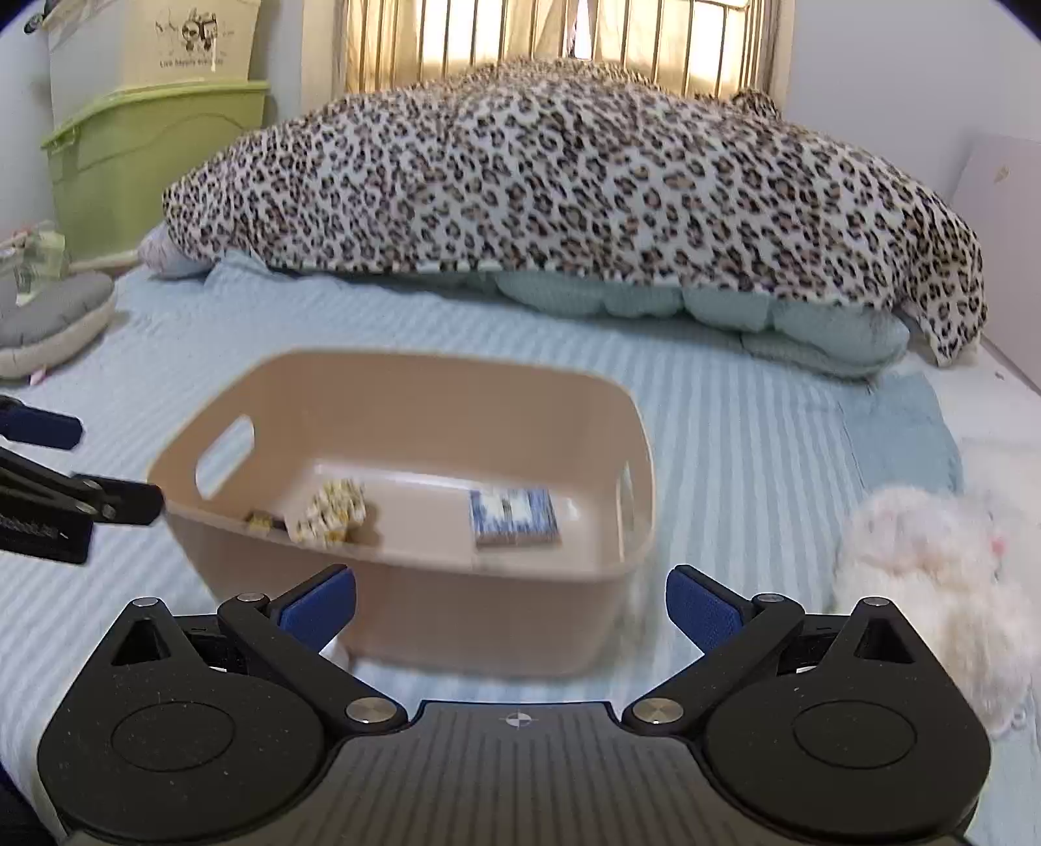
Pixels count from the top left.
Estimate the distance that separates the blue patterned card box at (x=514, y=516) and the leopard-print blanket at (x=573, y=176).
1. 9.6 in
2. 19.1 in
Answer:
2.
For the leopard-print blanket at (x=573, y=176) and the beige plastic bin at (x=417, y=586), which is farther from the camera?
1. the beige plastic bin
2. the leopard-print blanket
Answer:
2.
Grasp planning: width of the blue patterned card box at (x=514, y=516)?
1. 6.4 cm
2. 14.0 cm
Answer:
1.
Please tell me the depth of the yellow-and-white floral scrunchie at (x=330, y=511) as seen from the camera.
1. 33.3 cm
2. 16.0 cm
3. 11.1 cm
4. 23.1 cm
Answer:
1.
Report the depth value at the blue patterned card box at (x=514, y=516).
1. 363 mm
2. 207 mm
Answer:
1.
